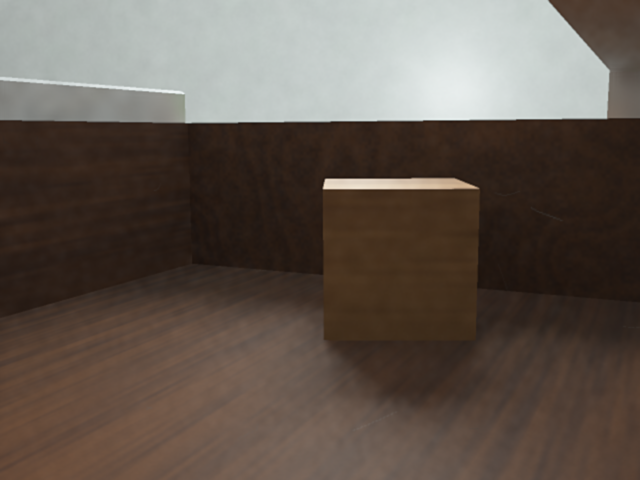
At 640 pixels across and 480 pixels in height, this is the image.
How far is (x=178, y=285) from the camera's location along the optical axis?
0.247 m

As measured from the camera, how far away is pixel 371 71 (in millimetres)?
2640

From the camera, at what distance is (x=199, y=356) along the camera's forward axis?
169mm

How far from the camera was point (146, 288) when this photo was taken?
0.243 metres

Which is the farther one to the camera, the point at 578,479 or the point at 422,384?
the point at 422,384

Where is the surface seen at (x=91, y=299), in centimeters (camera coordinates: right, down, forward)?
(-7.1, 1.9, 22.7)

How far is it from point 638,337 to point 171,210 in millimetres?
167

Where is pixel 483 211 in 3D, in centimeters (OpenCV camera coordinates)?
(5.3, -0.9, 23.6)

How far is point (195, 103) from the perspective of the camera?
2.791 metres

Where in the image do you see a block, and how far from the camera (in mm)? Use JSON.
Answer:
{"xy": [400, 259], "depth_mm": 178}

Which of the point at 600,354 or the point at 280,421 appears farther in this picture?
the point at 600,354

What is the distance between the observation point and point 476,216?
17.6 cm

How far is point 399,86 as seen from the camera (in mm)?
2628

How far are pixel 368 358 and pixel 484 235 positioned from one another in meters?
0.087

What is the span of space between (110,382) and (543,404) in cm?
8.7

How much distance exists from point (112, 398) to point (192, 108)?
2.745 metres

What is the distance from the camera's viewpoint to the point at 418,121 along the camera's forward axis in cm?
24.1
